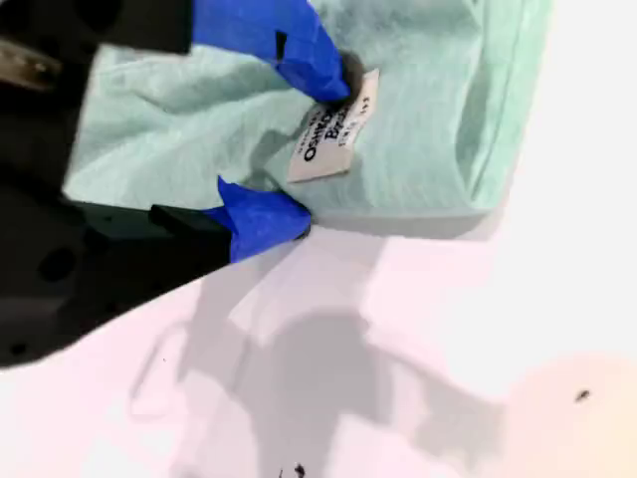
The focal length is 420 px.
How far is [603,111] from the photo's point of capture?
0.104 meters

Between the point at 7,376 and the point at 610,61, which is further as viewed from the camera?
the point at 7,376

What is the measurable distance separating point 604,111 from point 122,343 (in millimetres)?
171

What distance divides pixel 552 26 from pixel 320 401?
12.5 cm

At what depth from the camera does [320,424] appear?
114 millimetres

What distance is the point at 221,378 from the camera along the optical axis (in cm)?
13.5

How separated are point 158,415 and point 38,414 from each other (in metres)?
0.062

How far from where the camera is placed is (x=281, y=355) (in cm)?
12.6

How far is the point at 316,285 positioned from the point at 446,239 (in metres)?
0.041

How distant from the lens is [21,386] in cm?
17.8

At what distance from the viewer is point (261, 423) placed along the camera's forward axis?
0.403 feet

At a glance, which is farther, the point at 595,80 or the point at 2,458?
the point at 2,458

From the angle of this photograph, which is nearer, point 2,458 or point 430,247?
point 430,247

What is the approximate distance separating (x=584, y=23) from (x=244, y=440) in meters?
0.153

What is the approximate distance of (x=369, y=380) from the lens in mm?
112

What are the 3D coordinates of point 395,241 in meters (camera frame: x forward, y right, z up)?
(0.120, 0.016, -0.003)

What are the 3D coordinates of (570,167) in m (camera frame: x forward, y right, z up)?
(0.104, 0.055, 0.016)

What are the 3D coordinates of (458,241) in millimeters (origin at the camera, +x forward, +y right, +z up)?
(112, 31, -3)

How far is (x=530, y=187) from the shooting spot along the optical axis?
4.21 inches

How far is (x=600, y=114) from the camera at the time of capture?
0.104m

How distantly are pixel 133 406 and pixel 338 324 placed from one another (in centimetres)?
8.4
